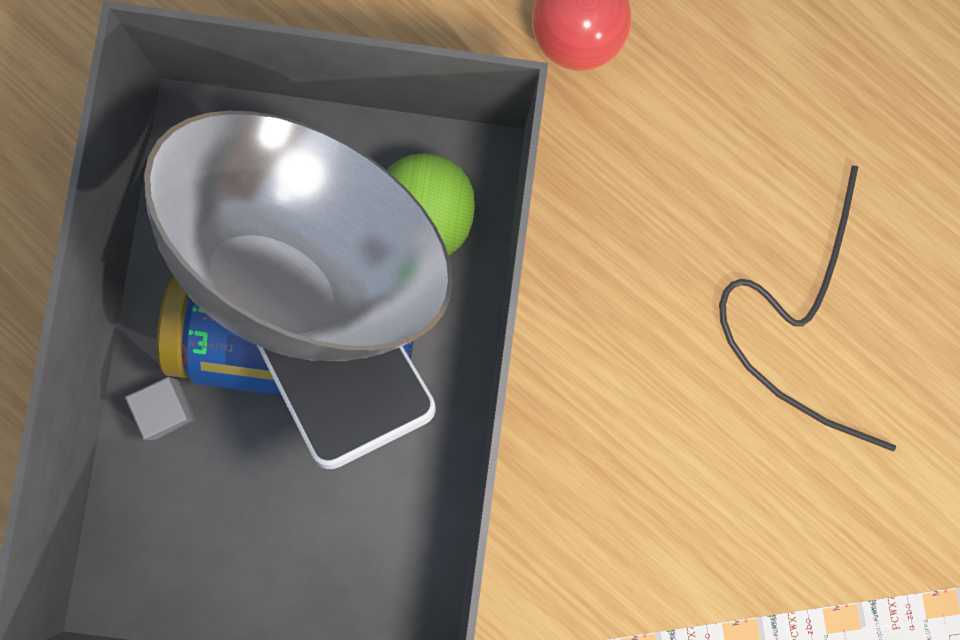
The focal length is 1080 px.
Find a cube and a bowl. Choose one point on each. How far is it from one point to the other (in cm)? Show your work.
Cube: at (160, 408), depth ≈ 68.4 cm
Bowl: at (294, 237), depth ≈ 64.7 cm
Offset in the image plane ≈ 13.9 cm
Depth offset = 68.4 - 64.7 = 3.7 cm
Straight-line distance = √(offset in the image plane² + depth offset²) = √(13.9² + 3.7²) = 14.4 cm
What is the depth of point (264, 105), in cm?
74.1
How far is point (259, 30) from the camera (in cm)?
62.8
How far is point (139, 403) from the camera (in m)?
0.68
